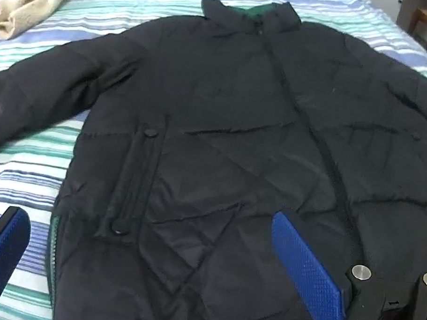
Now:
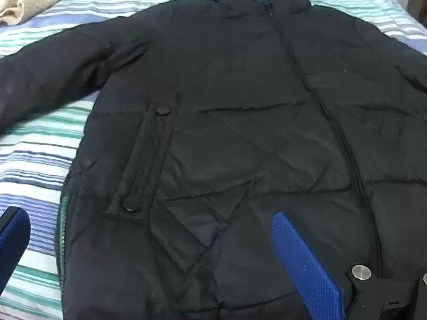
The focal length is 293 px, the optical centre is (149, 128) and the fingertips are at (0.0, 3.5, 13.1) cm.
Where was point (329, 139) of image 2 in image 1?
[316, 162]
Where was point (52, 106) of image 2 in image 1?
[42, 126]
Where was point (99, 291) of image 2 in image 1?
[89, 311]
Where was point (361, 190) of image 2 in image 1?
[347, 211]
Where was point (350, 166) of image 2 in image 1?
[336, 187]
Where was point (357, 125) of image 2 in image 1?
[344, 147]
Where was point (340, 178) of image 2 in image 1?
[327, 200]
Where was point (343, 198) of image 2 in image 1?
[329, 219]
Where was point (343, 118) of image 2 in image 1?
[331, 139]
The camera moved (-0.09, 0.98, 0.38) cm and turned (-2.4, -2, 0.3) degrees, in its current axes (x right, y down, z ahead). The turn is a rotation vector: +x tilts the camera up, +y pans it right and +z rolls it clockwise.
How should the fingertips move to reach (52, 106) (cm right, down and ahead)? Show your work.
In image 1: (42, 126)
Lens distortion: small
With the camera's turn undone = (42, 126) rotated by (2.4, 2, -0.3) degrees = (53, 114)
Shift in y = 114 − 106 = 8 px, too small to triangulate
Estimated depth ≈ 33.5 cm
Right of the camera ≈ -11.6 cm
Down from the camera ≈ -2.6 cm
Offset = (right, down, depth) − fingertips = (-11.6, -2.6, 33.5) − (0.0, 3.5, 13.1) = (-11.6, -6.1, 20.4) cm
Is that point where the fingertips would close? no
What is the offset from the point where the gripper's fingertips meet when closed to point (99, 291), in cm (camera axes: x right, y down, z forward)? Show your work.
In image 1: (89, 311)
Lens distortion: too large to triangulate
Estimated depth ≈ 16.4 cm
Right of the camera ≈ -3.2 cm
Down from the camera ≈ 10.4 cm
Offset = (right, down, depth) − fingertips = (-3.2, 10.4, 16.4) − (0.0, 3.5, 13.1) = (-3.2, 6.9, 3.3) cm
Is that point where the fingertips would close? no
